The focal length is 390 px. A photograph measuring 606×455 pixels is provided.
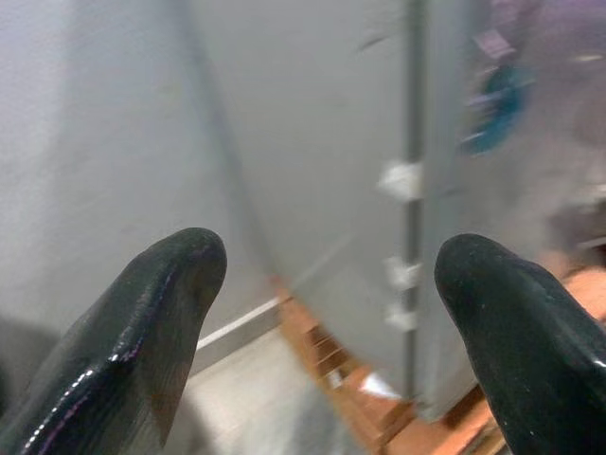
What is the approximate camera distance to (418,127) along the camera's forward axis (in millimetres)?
285

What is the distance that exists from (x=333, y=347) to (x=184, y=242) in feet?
2.34

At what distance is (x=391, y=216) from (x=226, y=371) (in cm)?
71.2

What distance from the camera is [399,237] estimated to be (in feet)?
1.22

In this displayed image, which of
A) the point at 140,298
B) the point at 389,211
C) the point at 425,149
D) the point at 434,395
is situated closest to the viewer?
the point at 140,298

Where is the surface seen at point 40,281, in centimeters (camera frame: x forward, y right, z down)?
(67.1, -46.6, 9.5)

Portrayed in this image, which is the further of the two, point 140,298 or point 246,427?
point 246,427

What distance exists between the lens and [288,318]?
2.716 feet

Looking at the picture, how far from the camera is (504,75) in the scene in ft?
0.86

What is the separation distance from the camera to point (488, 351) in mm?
78

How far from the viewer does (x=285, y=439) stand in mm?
806

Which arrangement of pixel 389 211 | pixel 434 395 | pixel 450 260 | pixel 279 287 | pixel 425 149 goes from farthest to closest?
pixel 279 287, pixel 434 395, pixel 389 211, pixel 425 149, pixel 450 260

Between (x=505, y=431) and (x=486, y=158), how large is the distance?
27.2cm

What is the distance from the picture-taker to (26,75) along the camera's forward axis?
0.52 m

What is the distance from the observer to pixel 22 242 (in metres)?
0.62

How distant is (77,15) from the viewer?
520 millimetres

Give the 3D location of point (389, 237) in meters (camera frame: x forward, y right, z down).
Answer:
(0.385, 0.084, 0.011)

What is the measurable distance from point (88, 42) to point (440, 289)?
2.049ft

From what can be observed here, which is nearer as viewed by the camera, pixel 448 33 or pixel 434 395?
pixel 448 33

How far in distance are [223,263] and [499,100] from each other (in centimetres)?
25.5

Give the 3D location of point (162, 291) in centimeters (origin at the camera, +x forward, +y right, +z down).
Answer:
(6.7, -2.5, 1.1)

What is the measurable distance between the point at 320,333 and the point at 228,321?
31.6 cm

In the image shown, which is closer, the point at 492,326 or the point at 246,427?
the point at 492,326
